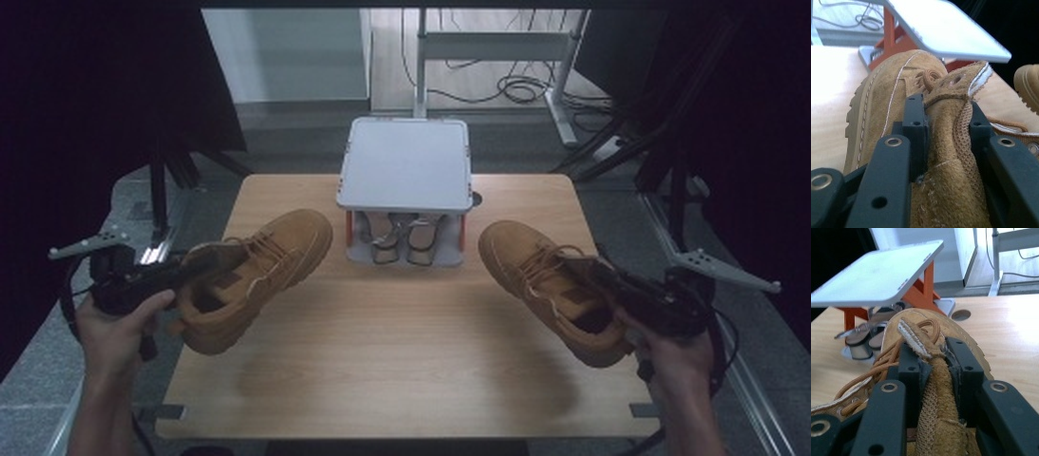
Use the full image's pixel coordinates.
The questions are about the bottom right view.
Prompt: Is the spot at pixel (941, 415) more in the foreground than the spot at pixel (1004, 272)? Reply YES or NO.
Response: YES

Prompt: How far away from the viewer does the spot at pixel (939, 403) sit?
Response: 8.0 cm

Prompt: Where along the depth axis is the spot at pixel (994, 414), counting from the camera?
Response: 6.3 cm

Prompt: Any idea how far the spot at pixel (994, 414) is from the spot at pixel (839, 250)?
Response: 168.4 cm

